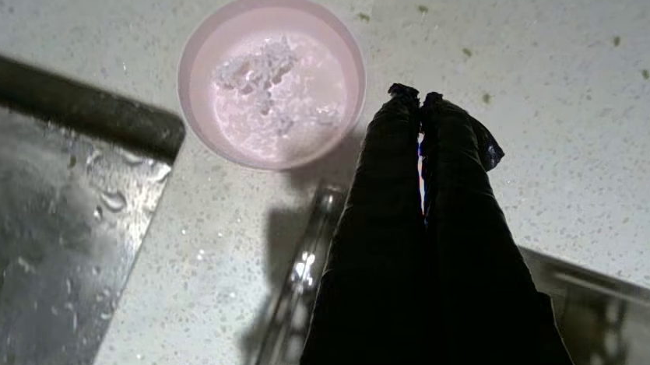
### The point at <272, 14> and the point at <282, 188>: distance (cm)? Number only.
11.6

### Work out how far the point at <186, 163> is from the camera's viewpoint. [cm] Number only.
35.2

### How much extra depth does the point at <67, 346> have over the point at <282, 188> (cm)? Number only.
20.2

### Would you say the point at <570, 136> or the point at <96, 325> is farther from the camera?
point at <96, 325>

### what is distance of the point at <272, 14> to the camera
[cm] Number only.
33.2

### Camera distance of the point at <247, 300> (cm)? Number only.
34.2

